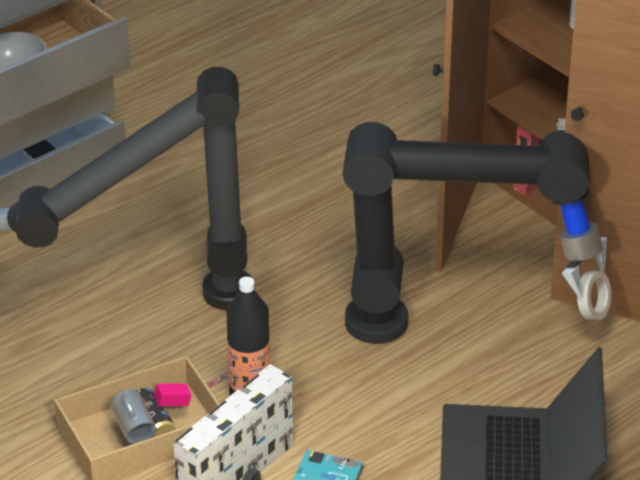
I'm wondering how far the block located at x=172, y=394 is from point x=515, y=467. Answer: 2.4 ft
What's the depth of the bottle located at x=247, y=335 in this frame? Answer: 14.5 ft
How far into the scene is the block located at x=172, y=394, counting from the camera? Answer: 14.6 ft
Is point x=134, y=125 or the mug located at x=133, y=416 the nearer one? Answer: the mug located at x=133, y=416
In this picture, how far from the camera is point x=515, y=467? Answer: 14.4 ft
